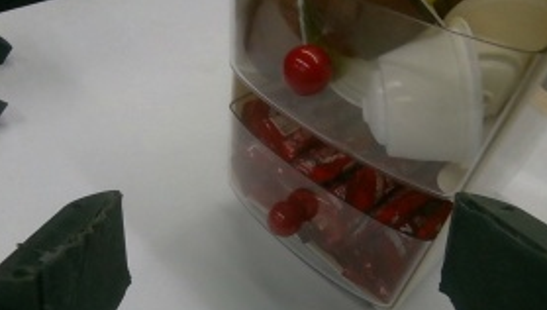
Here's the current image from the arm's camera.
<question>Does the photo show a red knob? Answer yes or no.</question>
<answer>yes</answer>
